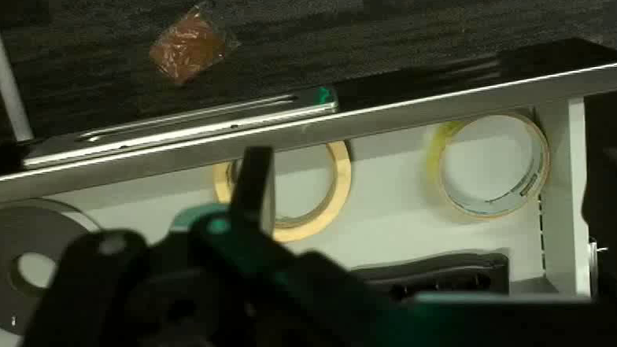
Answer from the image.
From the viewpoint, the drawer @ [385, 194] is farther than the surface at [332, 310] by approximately 37.8 centimetres.
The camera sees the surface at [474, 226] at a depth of 46.9 centimetres.
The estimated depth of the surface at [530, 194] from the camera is 44.3 centimetres.
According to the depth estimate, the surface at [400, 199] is 46.3 centimetres from the camera.
